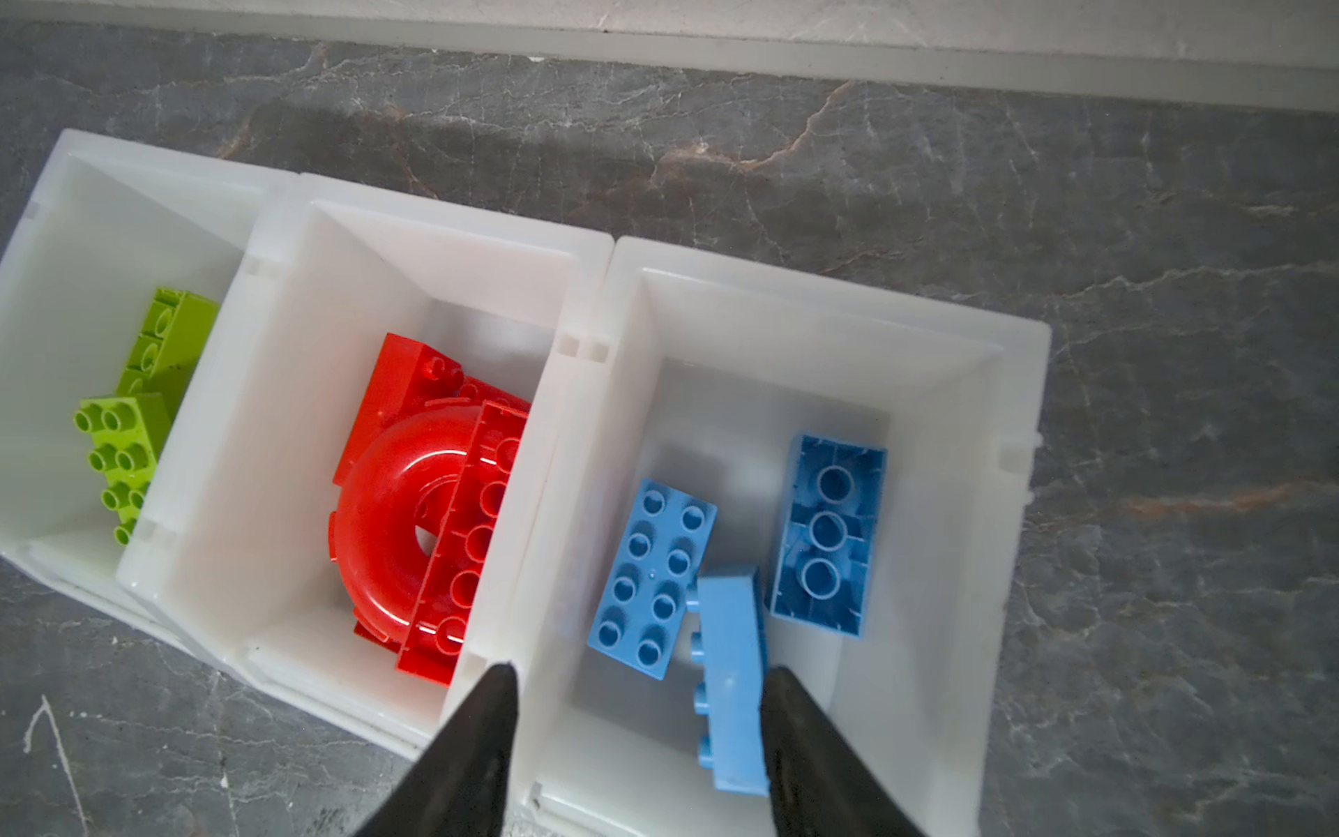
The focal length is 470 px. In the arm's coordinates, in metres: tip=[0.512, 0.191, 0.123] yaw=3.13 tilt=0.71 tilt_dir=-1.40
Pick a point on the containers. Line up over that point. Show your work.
Containers: pixel (1015, 405)
Where the gripper would land: (669, 616)
Error right in the image ~ 0.094 m
Error up in the image ~ 0.057 m
Image right, in the arm's axes = (cos(yaw), sin(yaw)) = (cos(3.13), sin(3.13)) = (-1.000, 0.012)
Image up, in the arm's axes = (-sin(yaw), cos(yaw)) = (-0.012, -1.000)
Move = error right * image right + error up * image up = 0.094 * (-1.000, 0.012) + 0.057 * (-0.012, -1.000) = (-0.095, -0.056) m
Target = tip + move = (0.512, 0.191) + (-0.095, -0.056) = (0.417, 0.135) m
Length of the move = sqrt((-0.095)**2 + (-0.056)**2) = 0.110 m
Lined up before the move (within 0.02 m)? 0.110 >= 0.02, so no
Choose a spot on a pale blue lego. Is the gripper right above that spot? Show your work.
Pale blue lego: pixel (731, 681)
Where the gripper would land: (669, 616)
Error right in the image ~ 0.021 m
Error up in the image ~ -0.017 m
Image right, in the arm's axes = (cos(yaw), sin(yaw)) = (cos(3.13), sin(3.13)) = (-1.000, 0.012)
Image up, in the arm's axes = (-sin(yaw), cos(yaw)) = (-0.012, -1.000)
Move = error right * image right + error up * image up = 0.021 * (-1.000, 0.012) + (-0.017) * (-0.012, -1.000) = (-0.021, 0.017) m
Target = tip + move = (0.512, 0.191) + (-0.021, 0.017) = (0.491, 0.208) m
Length of the move = sqrt((-0.021)**2 + 0.017**2) = 0.027 m
Lined up (within 0.02 m)? 0.027 >= 0.02, so no
